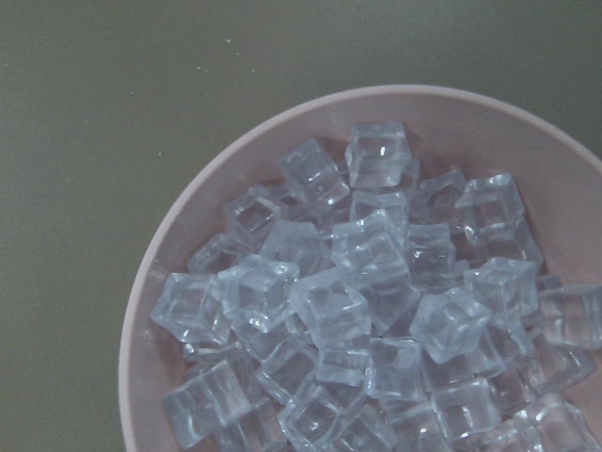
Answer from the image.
Q: The spot at (271, 169) vs the spot at (90, 305), which is nearer the lens?
A: The spot at (271, 169)
Q: Of the two, the spot at (510, 293) and the spot at (116, 43), which is closest to the camera?
A: The spot at (510, 293)
Q: What depth would a depth sensor at the camera report for the spot at (108, 57), in cm?
A: 26.8 cm
Q: What distance is the spot at (425, 283) from the camera at, in cm?
A: 20.0 cm
Q: What distance is there between the spot at (425, 283) and the spot at (90, 305), in cm?
A: 18.3 cm
Q: Work out how far the spot at (94, 81) is from the camera's viewpoint. Give it in cm.
A: 26.6 cm
Q: Estimate the real-world distance between the spot at (510, 293) and the spot at (108, 57). Give it in cm.
A: 26.0 cm
Q: Distance between the spot at (116, 43) and the spot at (271, 169) please
Give it in cm.
A: 16.0 cm
